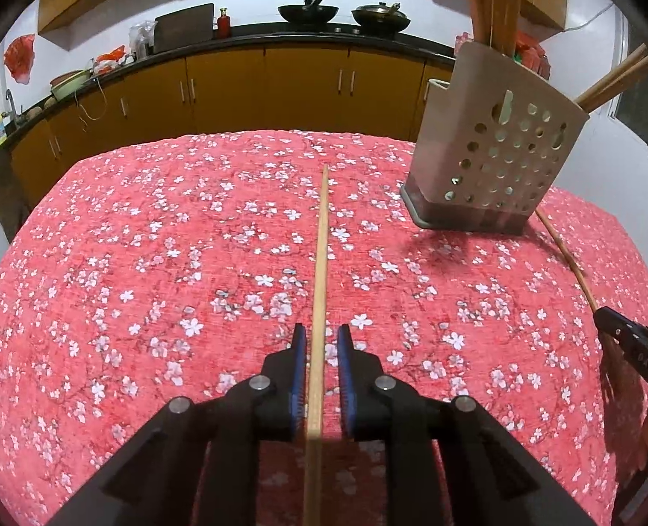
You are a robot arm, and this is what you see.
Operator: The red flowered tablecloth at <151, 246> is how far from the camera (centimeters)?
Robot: Maybe 16.0 centimeters.
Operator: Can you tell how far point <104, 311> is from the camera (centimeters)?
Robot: 12.2 centimeters, roughly.
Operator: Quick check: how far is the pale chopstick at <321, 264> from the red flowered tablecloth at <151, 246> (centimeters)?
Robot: Around 12.4 centimeters.
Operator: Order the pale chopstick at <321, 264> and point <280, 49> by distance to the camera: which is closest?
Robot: Looks like the pale chopstick at <321, 264>.
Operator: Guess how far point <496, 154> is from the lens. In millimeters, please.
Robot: Close to 142 millimeters.
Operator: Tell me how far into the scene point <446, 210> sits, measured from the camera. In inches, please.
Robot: Close to 7.2 inches.
